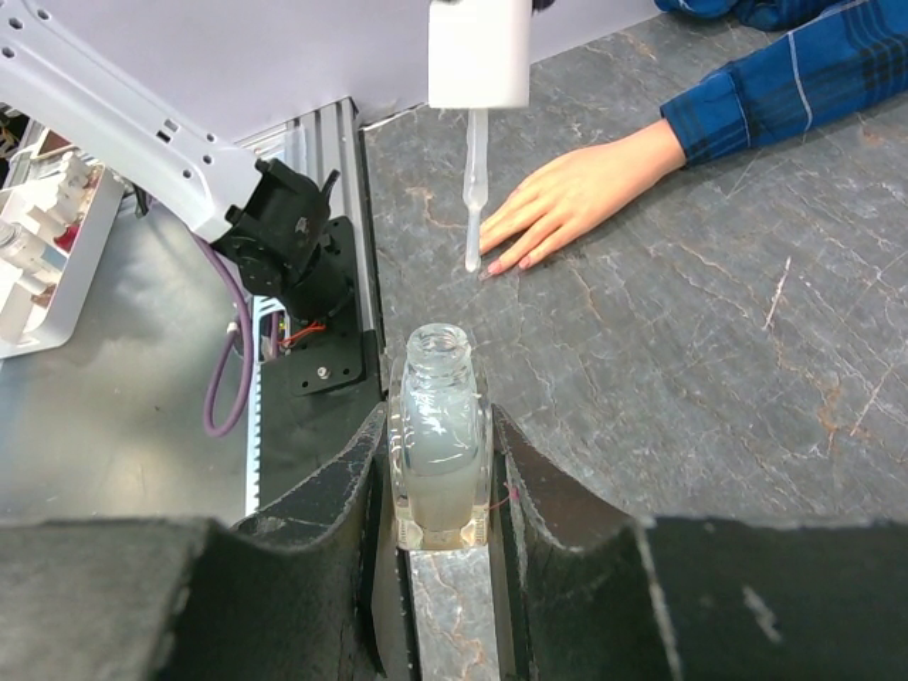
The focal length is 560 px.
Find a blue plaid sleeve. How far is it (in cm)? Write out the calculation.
Location: (837, 64)
Endpoints: (777, 41), (815, 125)
Size in pixels = √((815 - 777)² + (125 - 41)²) = 92 px
True size ≈ 7.6 cm
Depth = focal length × true size / size in pixels = 560 × 7.6 / 92 = 46.3 cm
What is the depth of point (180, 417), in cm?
52.5
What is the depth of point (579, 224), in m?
0.47
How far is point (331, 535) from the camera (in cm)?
7.7
